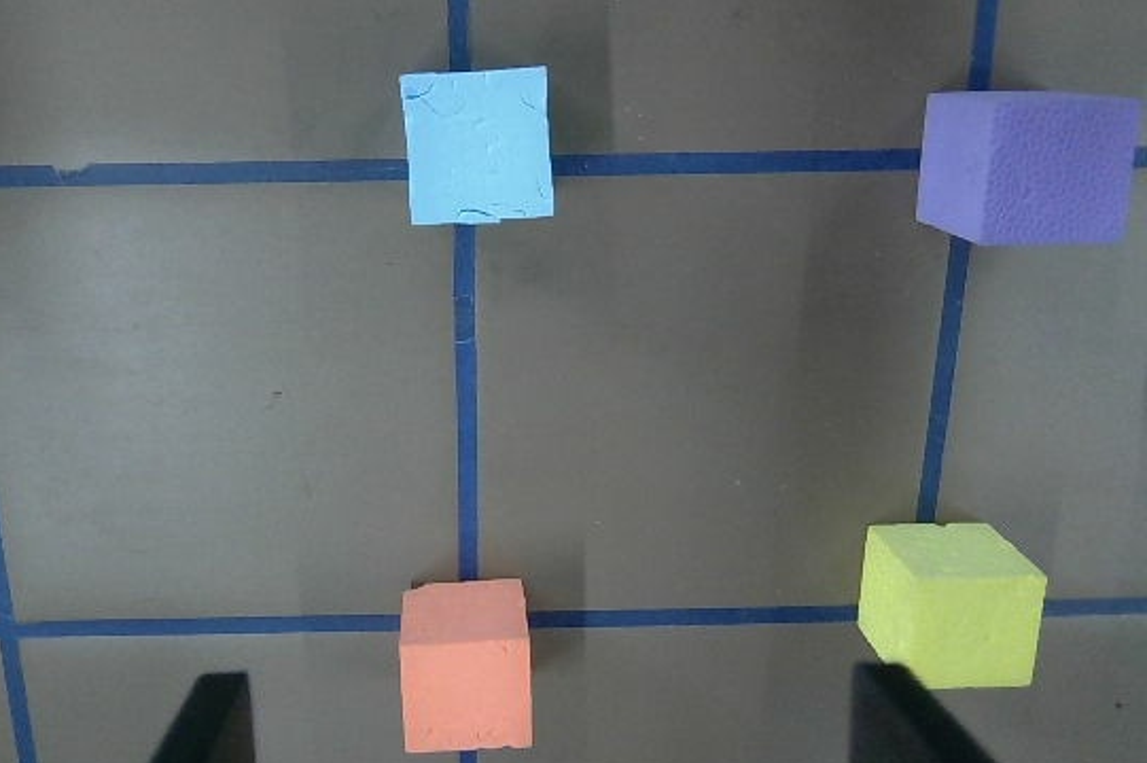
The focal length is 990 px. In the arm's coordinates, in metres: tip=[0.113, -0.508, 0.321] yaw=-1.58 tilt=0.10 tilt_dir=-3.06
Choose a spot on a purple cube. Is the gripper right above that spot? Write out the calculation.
Purple cube: pixel (1022, 166)
Going straight down, the gripper lands at: (492, 316)
Offset right in the picture ≈ 0.213 m
Offset up in the picture ≈ 0.071 m
Picture right, in the arm's axes = (cos(yaw), sin(yaw)) = (cos(-1.58), sin(-1.58)) = (-0.009, -1.000)
Picture up, in the arm's axes = (-sin(yaw), cos(yaw)) = (1.000, -0.009)
Move = offset right × picture right + offset up × picture up = 0.213 × (-0.009, -1.000) + 0.071 × (1.000, -0.009) = (0.069, -0.214) m
New position = tip + move = (0.113, -0.508) + (0.069, -0.214) = (0.182, -0.722) m
Length of the move = √(0.069² + (-0.214)²) = 0.225 m
Lined up (within 0.02 m)? 0.225 ≥ 0.02, so no
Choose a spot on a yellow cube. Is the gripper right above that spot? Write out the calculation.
Yellow cube: pixel (950, 598)
Going straight down, the gripper lands at: (492, 316)
Offset right in the picture ≈ 0.208 m
Offset up in the picture ≈ -0.126 m
Picture right, in the arm's axes = (cos(yaw), sin(yaw)) = (cos(-1.58), sin(-1.58)) = (-0.009, -1.000)
Picture up, in the arm's axes = (-sin(yaw), cos(yaw)) = (1.000, -0.009)
Move = offset right × picture right + offset up × picture up = 0.208 × (-0.009, -1.000) + (-0.126) × (1.000, -0.009) = (-0.128, -0.207) m
New position = tip + move = (0.113, -0.508) + (-0.128, -0.207) = (-0.015, -0.715) m
Length of the move = √((-0.128)² + (-0.207)²) = 0.243 m
Lined up (within 0.02 m)? 0.243 ≥ 0.02, so no
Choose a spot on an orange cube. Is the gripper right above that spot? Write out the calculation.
Orange cube: pixel (465, 636)
Going straight down, the gripper lands at: (492, 316)
Offset right in the picture ≈ -0.016 m
Offset up in the picture ≈ -0.143 m
Picture right, in the arm's axes = (cos(yaw), sin(yaw)) = (cos(-1.58), sin(-1.58)) = (-0.009, -1.000)
Picture up, in the arm's axes = (-sin(yaw), cos(yaw)) = (1.000, -0.009)
Move = offset right × picture right + offset up × picture up = -0.016 × (-0.009, -1.000) + (-0.143) × (1.000, -0.009) = (-0.143, 0.017) m
New position = tip + move = (0.113, -0.508) + (-0.143, 0.017) = (-0.030, -0.491) m
Length of the move = √((-0.143)² + 0.017²) = 0.144 m
Lined up (within 0.02 m)? 0.144 ≥ 0.02, so no
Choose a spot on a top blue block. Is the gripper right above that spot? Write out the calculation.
Top blue block: pixel (480, 170)
Going straight down, the gripper lands at: (492, 316)
Offset right in the picture ≈ -0.006 m
Offset up in the picture ≈ 0.073 m
Picture right, in the arm's axes = (cos(yaw), sin(yaw)) = (cos(-1.58), sin(-1.58)) = (-0.009, -1.000)
Picture up, in the arm's axes = (-sin(yaw), cos(yaw)) = (1.000, -0.009)
Move = offset right × picture right + offset up × picture up = -0.006 × (-0.009, -1.000) + 0.073 × (1.000, -0.009) = (0.073, 0.005) m
New position = tip + move = (0.113, -0.508) + (0.073, 0.005) = (0.186, -0.503) m
Length of the move = √(0.073² + 0.005²) = 0.073 m
Lined up (within 0.02 m)? 0.073 ≥ 0.02, so no
